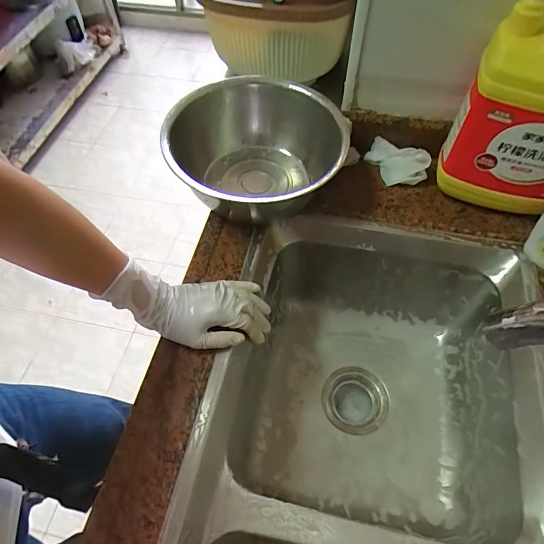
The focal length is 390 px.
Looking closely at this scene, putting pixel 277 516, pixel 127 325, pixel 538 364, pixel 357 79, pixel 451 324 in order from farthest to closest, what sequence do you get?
pixel 127 325
pixel 451 324
pixel 357 79
pixel 538 364
pixel 277 516

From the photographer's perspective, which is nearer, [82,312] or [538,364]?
[538,364]

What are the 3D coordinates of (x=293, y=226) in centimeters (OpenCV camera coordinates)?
(3.3, -7.2, 61.7)

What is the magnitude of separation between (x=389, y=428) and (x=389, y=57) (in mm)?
577

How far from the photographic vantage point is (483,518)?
1.575ft

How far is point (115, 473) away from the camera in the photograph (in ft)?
1.36

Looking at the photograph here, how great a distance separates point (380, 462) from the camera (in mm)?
606

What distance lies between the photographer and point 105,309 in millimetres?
1420

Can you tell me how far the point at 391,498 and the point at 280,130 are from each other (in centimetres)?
60.0

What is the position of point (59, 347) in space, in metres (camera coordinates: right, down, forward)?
(-0.765, 0.271, 1.407)

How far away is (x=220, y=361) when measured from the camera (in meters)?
0.48

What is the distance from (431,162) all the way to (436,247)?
0.454 ft

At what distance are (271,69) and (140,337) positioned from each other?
102.8 centimetres

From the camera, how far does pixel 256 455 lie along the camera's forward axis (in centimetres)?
59.8

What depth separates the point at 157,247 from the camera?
169.9 cm

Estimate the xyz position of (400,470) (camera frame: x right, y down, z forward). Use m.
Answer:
(0.197, 0.305, 0.599)

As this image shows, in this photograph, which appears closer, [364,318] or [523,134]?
[523,134]

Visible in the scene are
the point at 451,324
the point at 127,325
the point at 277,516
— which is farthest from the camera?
the point at 127,325

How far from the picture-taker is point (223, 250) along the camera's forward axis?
0.57 m

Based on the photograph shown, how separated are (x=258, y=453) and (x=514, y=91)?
59.1 cm

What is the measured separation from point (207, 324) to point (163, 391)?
93 millimetres

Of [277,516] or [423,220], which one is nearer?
[277,516]

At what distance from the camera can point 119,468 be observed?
41.8 cm
